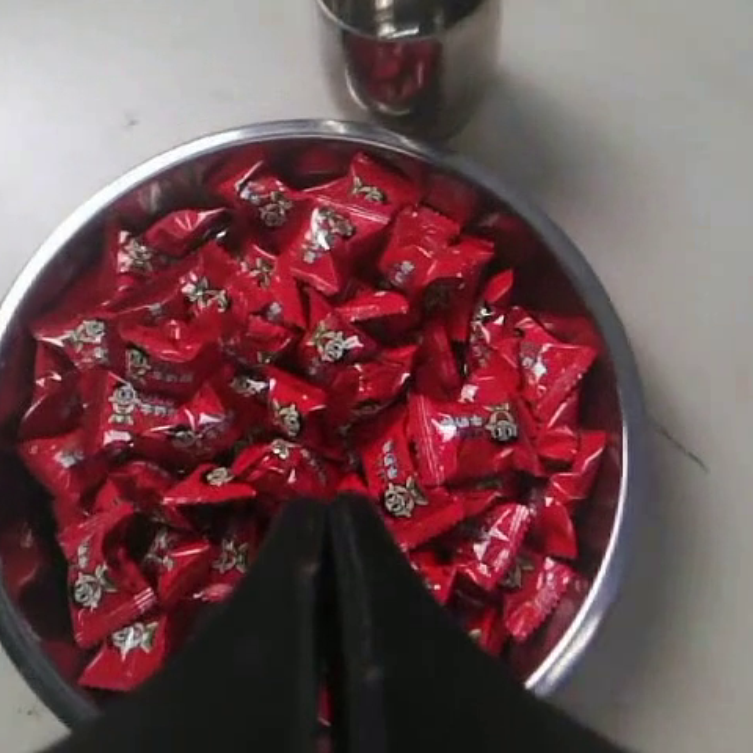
(1) Which side of the fingers is the cup on, and how far over?
Solution: My estimate is 2.9 cm right.
(2) How far vertically does the cup sit from the gripper's forward line, in the gripper's own frame?
Solution: Move 6.9 cm up.
(3) Give me the range from the camera to the cup.
Solution: I'd estimate 27.1 cm.
(4) What forward distance along the approach axis separates the fingertips from the bowl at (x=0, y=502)?
Solution: Approx. 13.9 cm.
(5) Does the bowl appear on the left or right relative to the tool tip?
Solution: Left, judging by the image.
